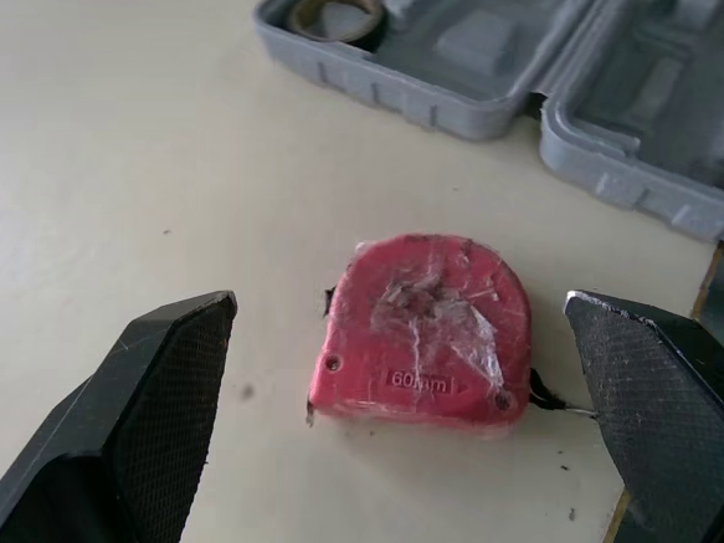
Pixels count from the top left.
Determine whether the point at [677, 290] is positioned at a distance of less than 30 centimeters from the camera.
yes
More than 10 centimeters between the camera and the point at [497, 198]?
yes
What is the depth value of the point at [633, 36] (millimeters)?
193 millimeters
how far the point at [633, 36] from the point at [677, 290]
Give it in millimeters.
108 millimeters
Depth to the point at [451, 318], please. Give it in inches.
5.3 inches
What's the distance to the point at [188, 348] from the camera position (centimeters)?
7.8 centimeters
